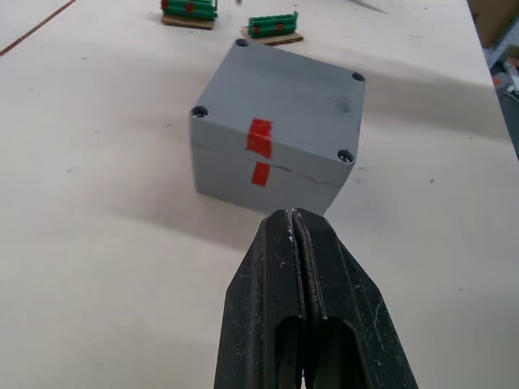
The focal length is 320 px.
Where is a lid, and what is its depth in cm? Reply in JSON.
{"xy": [283, 97], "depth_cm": 15.0}
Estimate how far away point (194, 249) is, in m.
0.163
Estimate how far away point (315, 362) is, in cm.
6.2
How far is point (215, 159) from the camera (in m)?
0.150
